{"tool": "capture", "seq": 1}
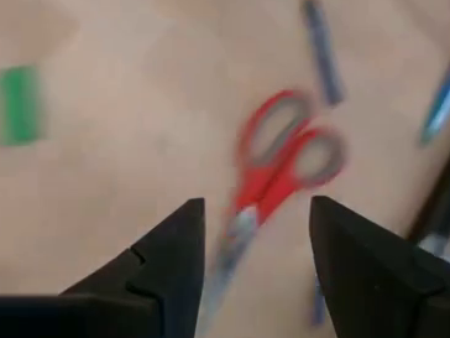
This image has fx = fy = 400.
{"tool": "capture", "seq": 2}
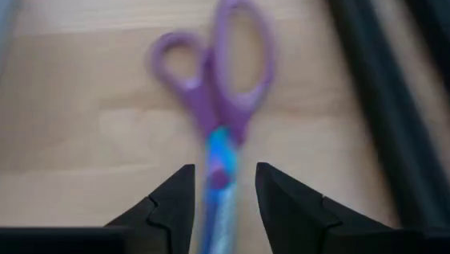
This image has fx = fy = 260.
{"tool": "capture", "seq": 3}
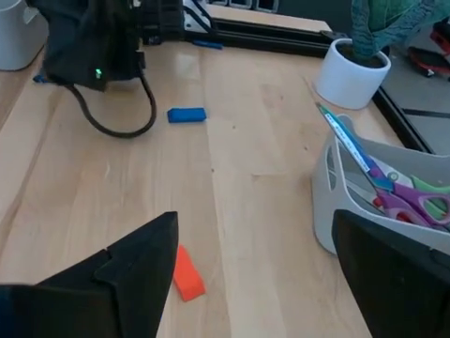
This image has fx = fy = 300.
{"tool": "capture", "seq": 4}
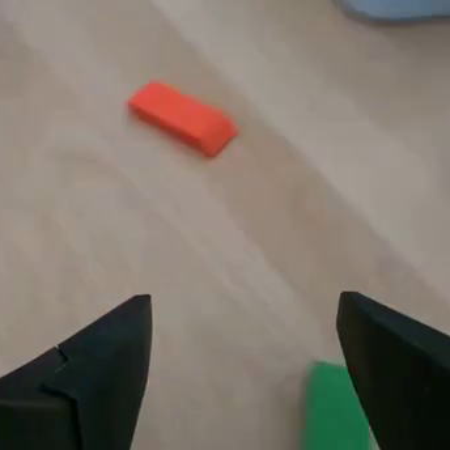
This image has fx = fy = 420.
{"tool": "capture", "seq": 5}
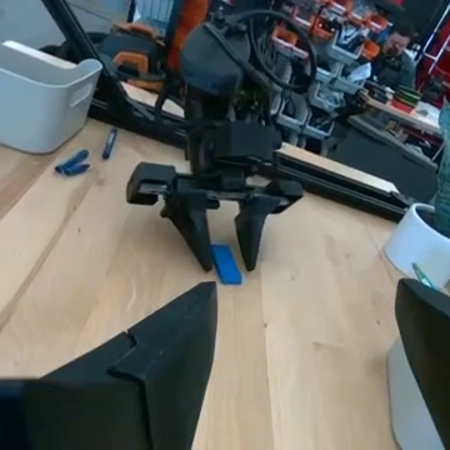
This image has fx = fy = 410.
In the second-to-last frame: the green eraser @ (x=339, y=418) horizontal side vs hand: Right.
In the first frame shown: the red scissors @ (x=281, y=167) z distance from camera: 289 mm.
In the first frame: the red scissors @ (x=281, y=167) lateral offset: 34 mm to the right.
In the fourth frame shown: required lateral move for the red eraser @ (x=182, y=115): Left.
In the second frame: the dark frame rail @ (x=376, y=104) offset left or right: 91 mm to the right.
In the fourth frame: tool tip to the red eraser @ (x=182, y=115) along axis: 98 mm.
